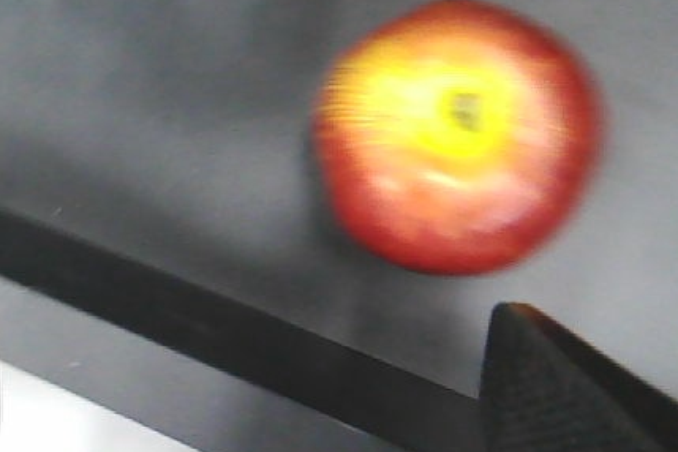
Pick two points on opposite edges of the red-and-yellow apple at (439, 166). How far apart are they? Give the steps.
Physical size ≈ 7.1 cm
Opposite edges: (392, 261), (514, 16)
Size in the image = sqrt((514 - 392)^2 + (261 - 16)^2) = 274 px
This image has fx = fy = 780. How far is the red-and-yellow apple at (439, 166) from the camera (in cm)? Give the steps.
Distance = focal length * physical size / size in the image = 780 * 7.1 / 274 = 20.2 cm
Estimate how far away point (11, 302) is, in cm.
22.4
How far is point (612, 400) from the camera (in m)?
0.089
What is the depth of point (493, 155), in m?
0.194
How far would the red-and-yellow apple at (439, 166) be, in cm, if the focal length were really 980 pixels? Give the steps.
Distance = focal length * physical size / size in the image = 980 * 7.1 / 274 = 25.4 cm
